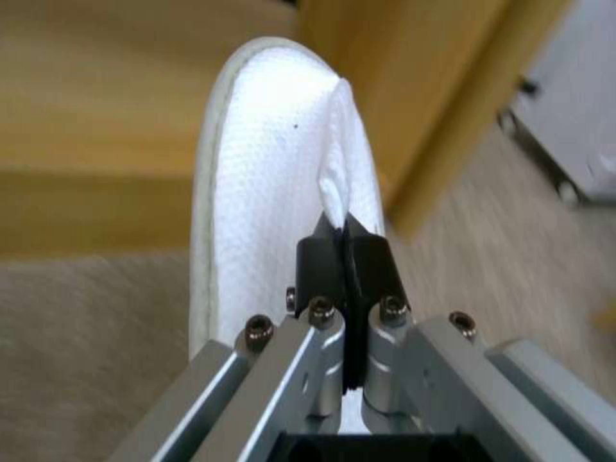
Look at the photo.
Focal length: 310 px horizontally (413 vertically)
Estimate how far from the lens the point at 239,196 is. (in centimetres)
15.1 centimetres
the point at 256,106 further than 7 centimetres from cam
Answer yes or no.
yes
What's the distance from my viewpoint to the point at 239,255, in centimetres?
14.3 centimetres
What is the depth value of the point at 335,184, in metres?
0.133 metres
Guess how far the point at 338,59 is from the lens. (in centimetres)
40.5 centimetres
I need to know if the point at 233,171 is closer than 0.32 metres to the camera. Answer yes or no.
yes
